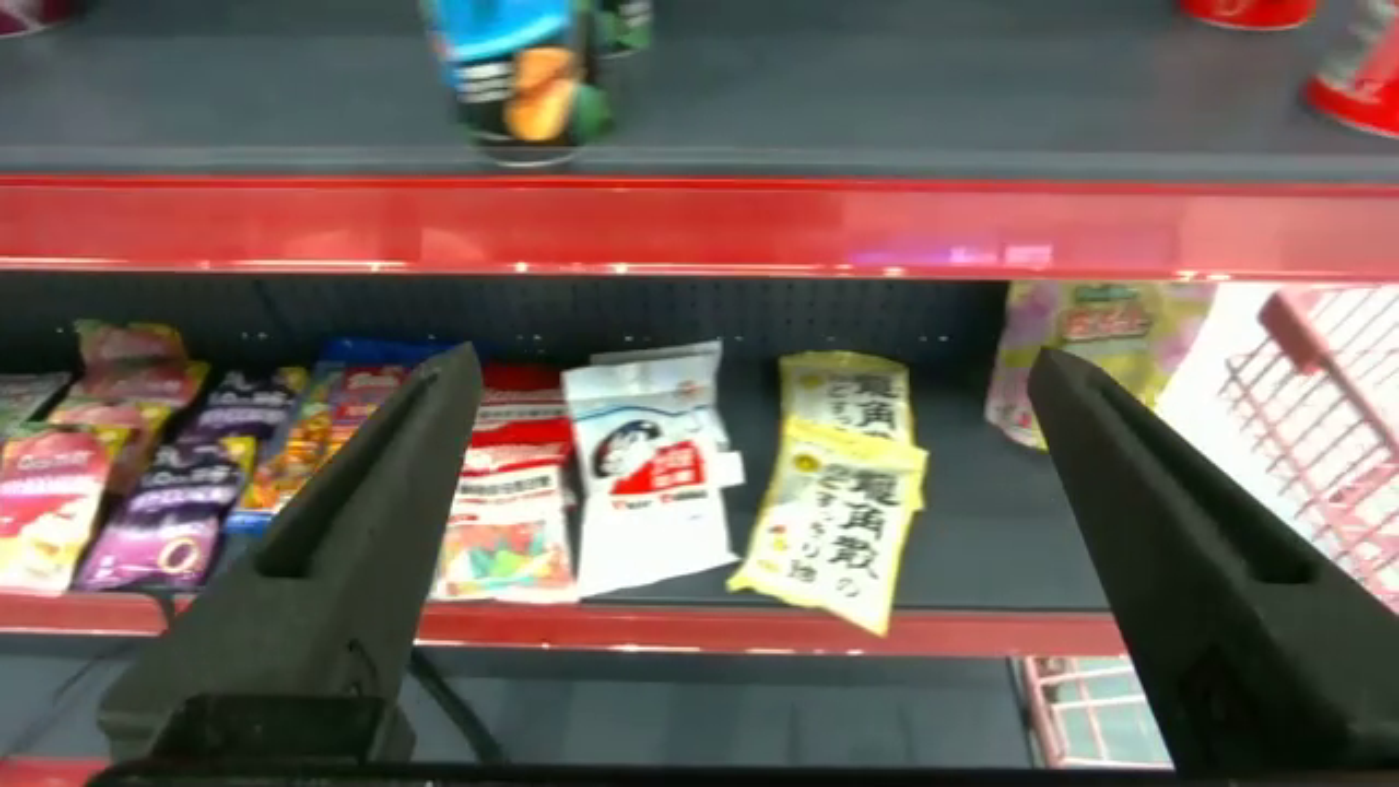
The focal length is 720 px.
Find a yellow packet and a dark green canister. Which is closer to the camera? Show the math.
Yellow packet: at (842, 514), depth ≈ 63.5 cm
Dark green canister: at (525, 66), depth ≈ 27.0 cm
Depths: 27.0 < 63.5
Closer: dark green canister
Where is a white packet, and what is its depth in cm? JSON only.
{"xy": [656, 471], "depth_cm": 64.8}
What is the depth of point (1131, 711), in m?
0.957
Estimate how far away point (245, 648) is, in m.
0.071
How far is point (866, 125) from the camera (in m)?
0.317
